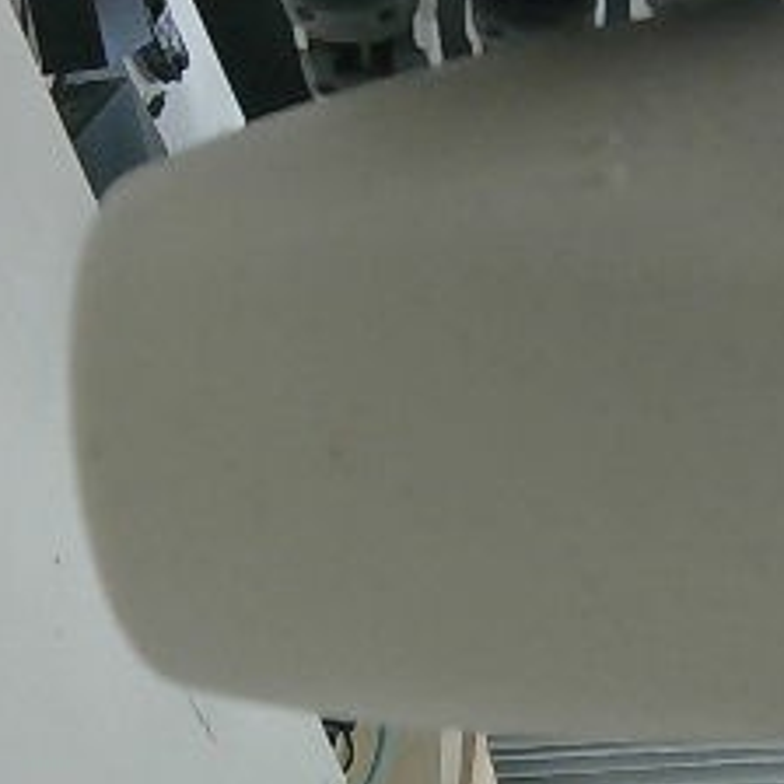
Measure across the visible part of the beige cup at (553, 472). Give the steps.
True size ≈ 5.0 cm
Opposite edges: (510, 55), (582, 741)
Size in the image = √((582 - 510)² + (741 - 55)²) = 690 px
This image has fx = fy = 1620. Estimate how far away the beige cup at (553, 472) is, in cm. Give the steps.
Depth = focal length · true size / size in the image = 1620 · 5.0 / 690 = 11.7 cm
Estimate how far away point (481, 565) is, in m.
0.113
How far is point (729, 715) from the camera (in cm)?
11.0
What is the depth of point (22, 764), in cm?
66.9
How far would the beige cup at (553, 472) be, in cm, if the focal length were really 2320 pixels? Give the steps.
Depth = focal length · true size / size in the image = 2320 · 5.0 / 690 = 16.8 cm
